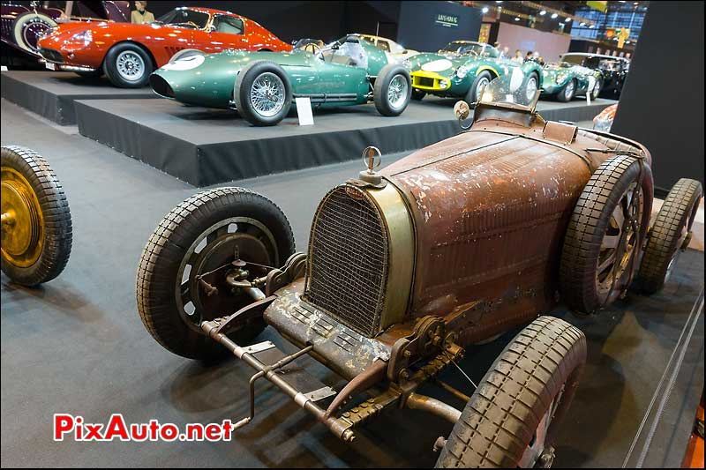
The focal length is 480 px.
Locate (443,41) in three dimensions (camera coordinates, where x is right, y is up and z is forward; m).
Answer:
(1.38, 2.96, 7.32)

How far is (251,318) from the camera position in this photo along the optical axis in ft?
7.25

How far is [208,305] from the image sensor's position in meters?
2.47

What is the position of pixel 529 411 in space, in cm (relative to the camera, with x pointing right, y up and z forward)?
(51, -51, 139)

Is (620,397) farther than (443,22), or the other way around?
(443,22)

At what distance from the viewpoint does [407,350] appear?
1805 mm

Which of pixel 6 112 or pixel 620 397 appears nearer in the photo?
pixel 620 397

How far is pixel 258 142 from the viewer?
5.11 metres

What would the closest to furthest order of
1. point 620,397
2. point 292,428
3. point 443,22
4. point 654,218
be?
1. point 292,428
2. point 620,397
3. point 654,218
4. point 443,22

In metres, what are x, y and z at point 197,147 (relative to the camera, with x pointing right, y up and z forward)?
(-1.49, 0.83, 4.57)

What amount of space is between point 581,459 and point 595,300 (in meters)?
0.87

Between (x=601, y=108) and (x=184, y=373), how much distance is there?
10491 mm

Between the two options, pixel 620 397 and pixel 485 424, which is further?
pixel 620 397

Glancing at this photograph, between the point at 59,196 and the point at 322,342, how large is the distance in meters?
1.78

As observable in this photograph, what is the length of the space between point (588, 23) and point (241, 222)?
15.4ft

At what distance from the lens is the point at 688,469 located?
247cm

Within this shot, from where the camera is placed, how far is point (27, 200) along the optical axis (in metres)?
2.72

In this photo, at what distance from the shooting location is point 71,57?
7.21 meters

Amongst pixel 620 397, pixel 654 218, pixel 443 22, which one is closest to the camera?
pixel 620 397

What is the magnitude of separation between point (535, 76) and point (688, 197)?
560cm

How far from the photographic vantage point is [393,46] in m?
7.20

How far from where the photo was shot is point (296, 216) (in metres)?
4.30

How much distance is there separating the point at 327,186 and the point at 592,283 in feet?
10.4
